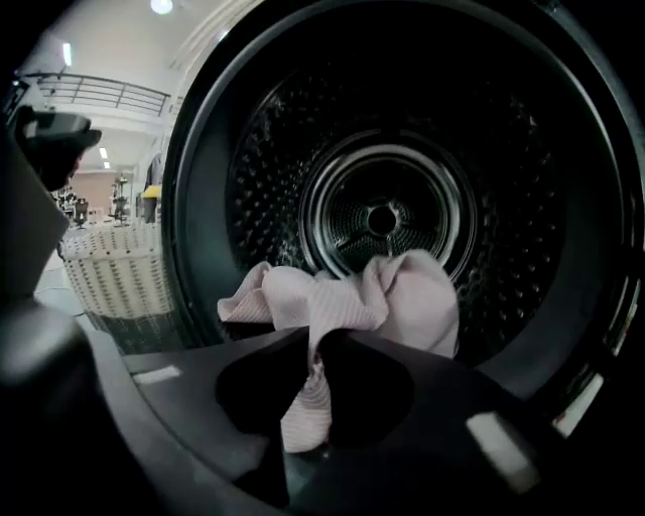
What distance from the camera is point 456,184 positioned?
34.3cm

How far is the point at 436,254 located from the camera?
409 mm

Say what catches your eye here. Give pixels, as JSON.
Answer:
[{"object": "pink cloth", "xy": [403, 292]}]

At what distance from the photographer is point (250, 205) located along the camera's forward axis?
0.350m

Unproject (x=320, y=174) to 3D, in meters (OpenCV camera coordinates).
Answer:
(0.004, -0.270, 0.489)

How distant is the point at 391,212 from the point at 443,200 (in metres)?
0.172

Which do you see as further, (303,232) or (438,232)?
(303,232)

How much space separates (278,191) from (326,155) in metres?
0.202

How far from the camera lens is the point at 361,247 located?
1.679ft

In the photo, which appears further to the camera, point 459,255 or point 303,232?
point 303,232

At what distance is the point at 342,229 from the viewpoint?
52.8 cm

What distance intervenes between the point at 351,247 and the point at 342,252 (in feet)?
0.122

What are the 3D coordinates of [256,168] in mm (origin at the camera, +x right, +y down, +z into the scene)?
(-152, -204, 326)

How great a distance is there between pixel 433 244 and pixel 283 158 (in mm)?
515

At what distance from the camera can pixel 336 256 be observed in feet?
1.783

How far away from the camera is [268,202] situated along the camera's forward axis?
403 mm

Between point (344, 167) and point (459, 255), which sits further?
point (344, 167)

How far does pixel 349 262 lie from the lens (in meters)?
0.533
